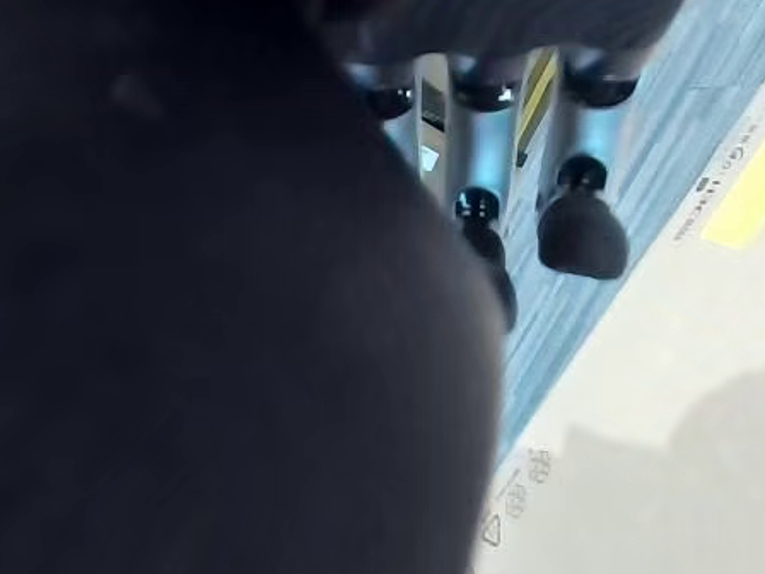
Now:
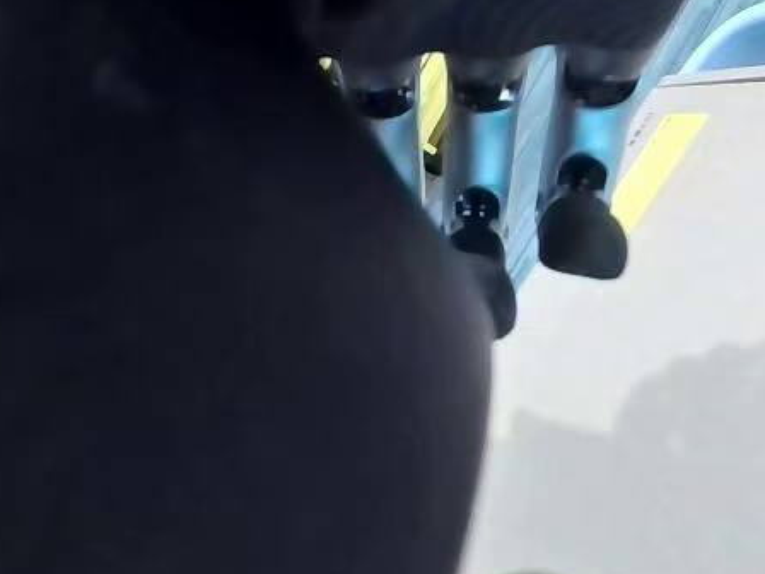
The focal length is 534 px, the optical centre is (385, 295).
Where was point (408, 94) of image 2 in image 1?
on the gripper
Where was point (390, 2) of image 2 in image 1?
on the gripper
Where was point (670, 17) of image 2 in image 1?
on the gripper
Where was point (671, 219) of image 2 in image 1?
out of view
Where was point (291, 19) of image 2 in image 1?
on the gripper
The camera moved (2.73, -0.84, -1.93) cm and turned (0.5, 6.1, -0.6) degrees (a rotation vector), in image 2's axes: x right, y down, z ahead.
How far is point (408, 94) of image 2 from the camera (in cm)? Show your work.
Same point in image 1: it moves with the camera, so can't triangulate
Depth by eye ≈ 11.7 cm
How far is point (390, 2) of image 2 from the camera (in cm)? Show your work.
Same point in image 1: it moves with the camera, so can't triangulate
Depth by eye ≈ 7.3 cm
